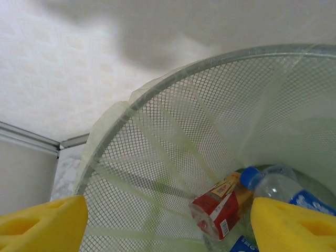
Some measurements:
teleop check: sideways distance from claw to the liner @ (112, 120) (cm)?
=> left by 4.9
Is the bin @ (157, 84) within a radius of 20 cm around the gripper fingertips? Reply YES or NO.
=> YES
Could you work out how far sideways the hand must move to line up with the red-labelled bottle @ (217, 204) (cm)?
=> right by 6.7
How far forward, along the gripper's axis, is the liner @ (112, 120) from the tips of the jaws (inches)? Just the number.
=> 3.7
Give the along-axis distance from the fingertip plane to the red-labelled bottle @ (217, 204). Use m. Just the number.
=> 0.144
